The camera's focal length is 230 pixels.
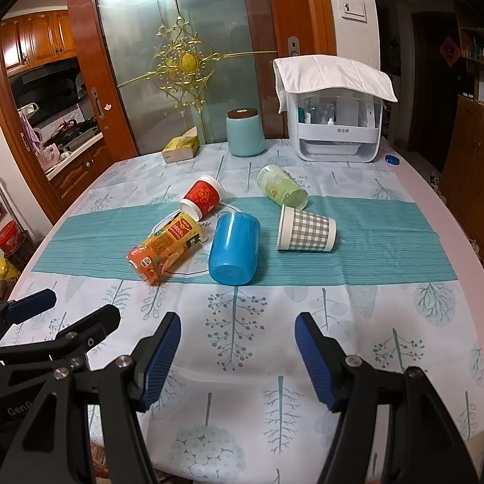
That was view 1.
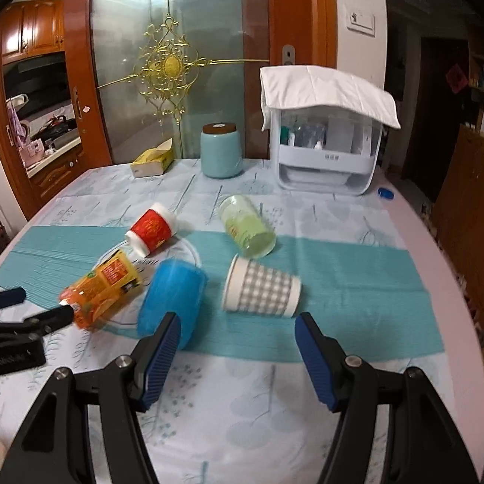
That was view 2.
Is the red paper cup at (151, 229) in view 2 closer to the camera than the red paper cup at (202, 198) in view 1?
Yep

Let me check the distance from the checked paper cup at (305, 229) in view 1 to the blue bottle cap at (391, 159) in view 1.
50.8 cm

